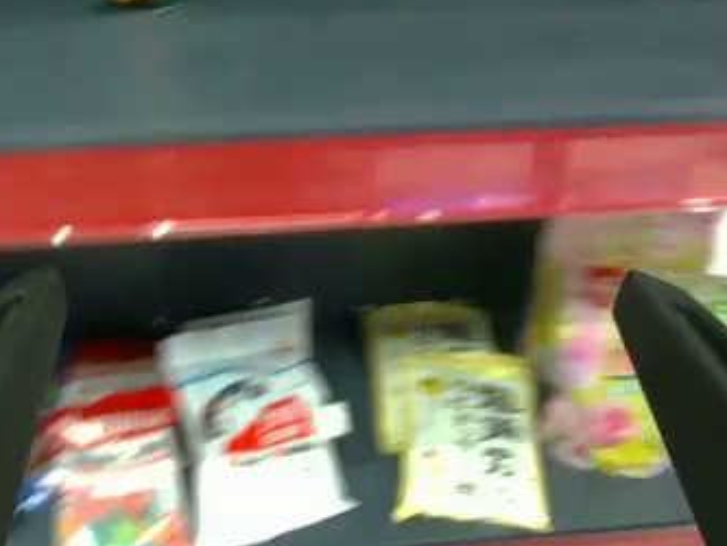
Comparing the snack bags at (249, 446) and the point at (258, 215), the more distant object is the snack bags at (249, 446).
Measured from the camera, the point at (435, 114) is 33.6 cm away.
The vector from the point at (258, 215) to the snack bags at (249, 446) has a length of 35.6 cm.
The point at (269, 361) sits 68.9 cm from the camera.
